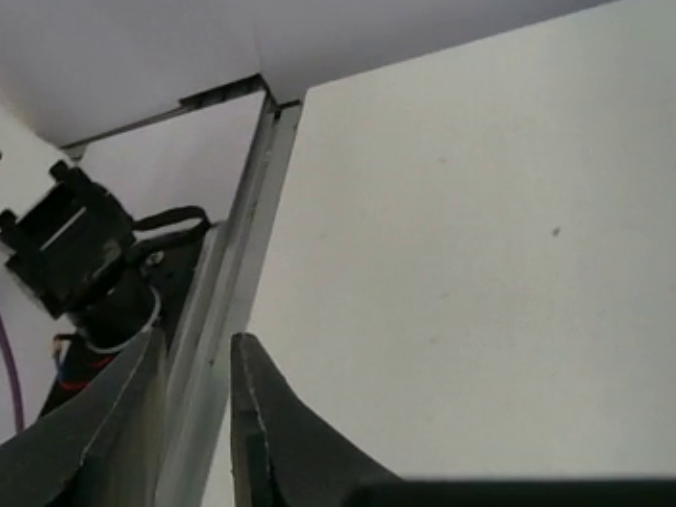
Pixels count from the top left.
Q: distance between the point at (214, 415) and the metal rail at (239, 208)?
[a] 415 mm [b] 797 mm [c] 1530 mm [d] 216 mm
[d]
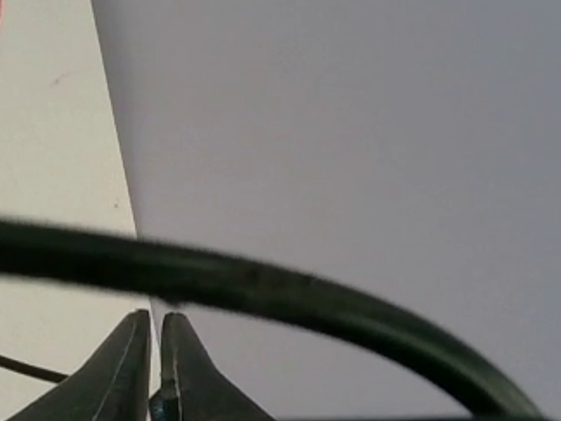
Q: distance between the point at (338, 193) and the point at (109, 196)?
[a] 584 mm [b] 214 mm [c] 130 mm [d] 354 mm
[b]
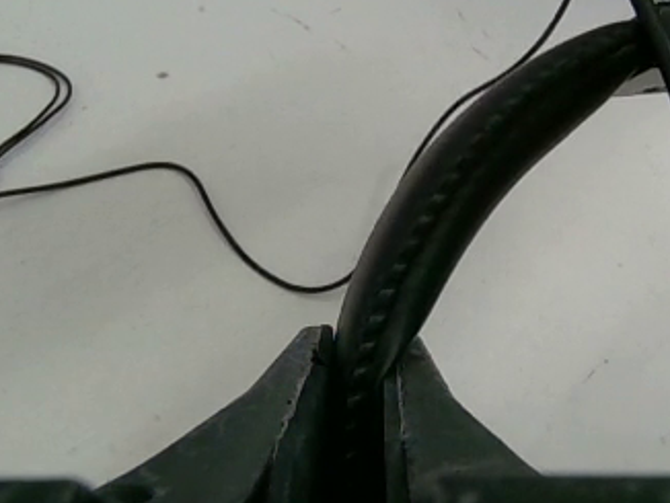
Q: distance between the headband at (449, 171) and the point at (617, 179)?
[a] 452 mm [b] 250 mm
[a]
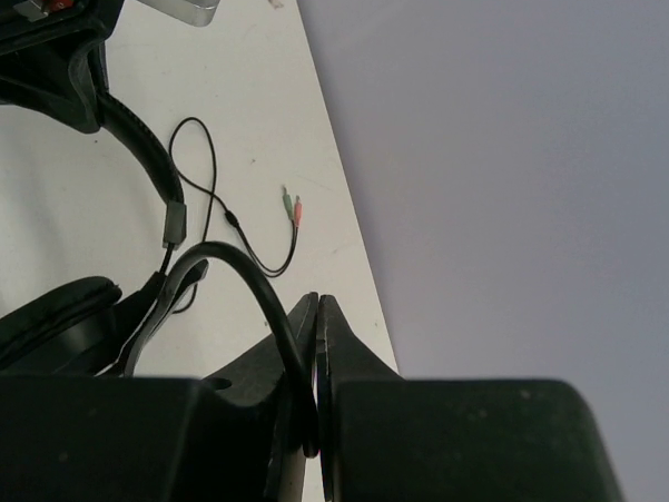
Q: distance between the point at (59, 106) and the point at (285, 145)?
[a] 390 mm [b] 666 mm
[a]
